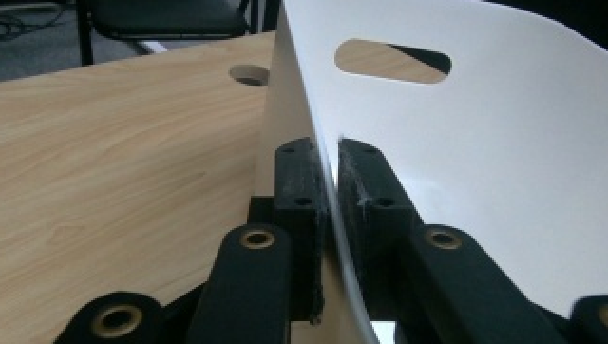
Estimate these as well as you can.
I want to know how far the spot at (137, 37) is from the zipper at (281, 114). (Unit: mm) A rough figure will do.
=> Not in view.
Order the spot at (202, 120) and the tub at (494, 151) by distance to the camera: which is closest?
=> The tub at (494, 151).
